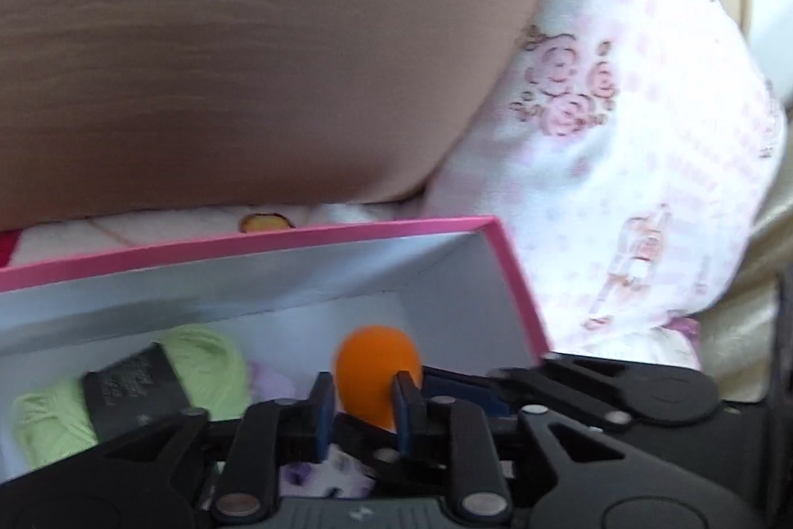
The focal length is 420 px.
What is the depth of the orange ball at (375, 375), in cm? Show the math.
True size ≈ 3.7 cm
Endpoints: (357, 417), (396, 329)
Size in pixels = √((396 - 357)² + (417 - 329)²) = 96 px
Depth = focal length · true size / size in pixels = 420 · 3.7 / 96 = 16.2 cm
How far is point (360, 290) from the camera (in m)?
0.261
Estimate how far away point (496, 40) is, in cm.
19.5
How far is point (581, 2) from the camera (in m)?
0.187
